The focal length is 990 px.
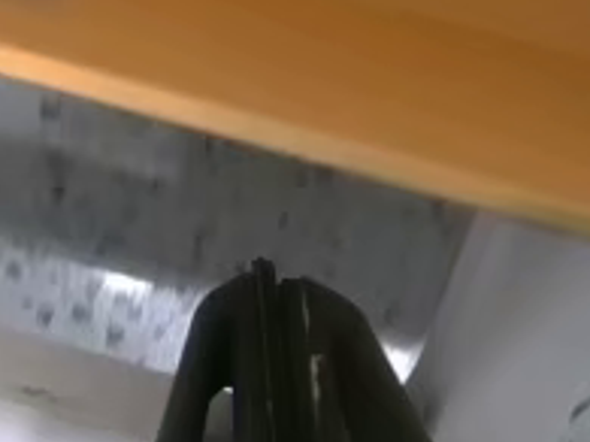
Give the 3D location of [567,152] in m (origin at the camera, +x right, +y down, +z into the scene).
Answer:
(0.024, -0.006, 0.093)

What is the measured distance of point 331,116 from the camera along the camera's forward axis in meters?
0.085

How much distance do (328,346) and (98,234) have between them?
0.163 ft

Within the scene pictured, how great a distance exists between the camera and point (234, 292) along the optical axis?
0.123 meters

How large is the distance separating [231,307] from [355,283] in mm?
32

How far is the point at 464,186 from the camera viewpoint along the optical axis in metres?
0.081

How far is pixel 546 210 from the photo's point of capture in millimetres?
81

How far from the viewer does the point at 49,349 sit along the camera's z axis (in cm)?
13.2

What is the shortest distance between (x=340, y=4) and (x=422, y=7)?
1.2cm

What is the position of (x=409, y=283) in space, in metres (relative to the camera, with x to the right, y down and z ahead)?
(0.017, 0.009, 0.147)

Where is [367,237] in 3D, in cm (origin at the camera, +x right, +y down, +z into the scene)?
(1.0, 0.3, 14.5)

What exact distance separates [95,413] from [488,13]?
0.073 meters

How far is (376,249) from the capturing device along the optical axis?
0.145 m

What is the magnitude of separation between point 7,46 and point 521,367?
0.263ft

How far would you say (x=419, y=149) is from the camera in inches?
3.27

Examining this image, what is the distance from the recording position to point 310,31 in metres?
0.110

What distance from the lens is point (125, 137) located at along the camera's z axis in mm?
143

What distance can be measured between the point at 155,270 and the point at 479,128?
7.0 centimetres
